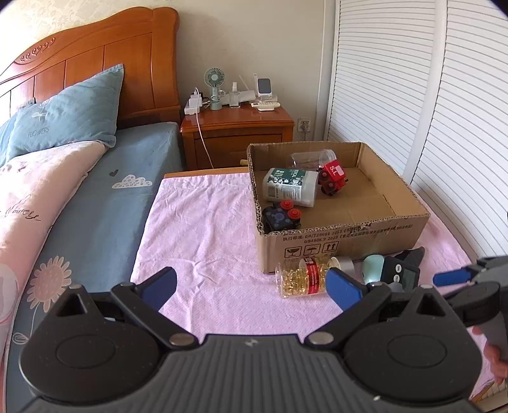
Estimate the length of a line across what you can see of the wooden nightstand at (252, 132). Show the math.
Actual size ≈ 47.6 cm
Endpoints: (182, 143), (294, 127)
Size in the image = √((294 - 182)² + (143 - 127)²) = 113 px
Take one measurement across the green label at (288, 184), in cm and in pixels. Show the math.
Actual size ≈ 5.5 cm
Endpoints: (267, 183), (302, 186)
Size in the image = √((302 - 267)² + (186 - 183)²) = 35 px
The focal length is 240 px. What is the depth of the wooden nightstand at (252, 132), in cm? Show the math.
Distance from the camera = focal length · actual size / size in the image = 240 · 47.6 / 113 = 101.1 cm
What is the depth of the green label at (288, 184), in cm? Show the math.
Distance from the camera = focal length · actual size / size in the image = 240 · 5.5 / 35 = 37.7 cm
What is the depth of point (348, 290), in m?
0.104
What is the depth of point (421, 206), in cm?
28.6
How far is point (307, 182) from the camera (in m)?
0.354
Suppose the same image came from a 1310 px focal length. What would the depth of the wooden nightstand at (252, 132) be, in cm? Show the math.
Distance from the camera = focal length · actual size / size in the image = 1310 · 47.6 / 113 = 551.8 cm
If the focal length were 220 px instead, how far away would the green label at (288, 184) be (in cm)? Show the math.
Distance from the camera = focal length · actual size / size in the image = 220 · 5.5 / 35 = 34.6 cm
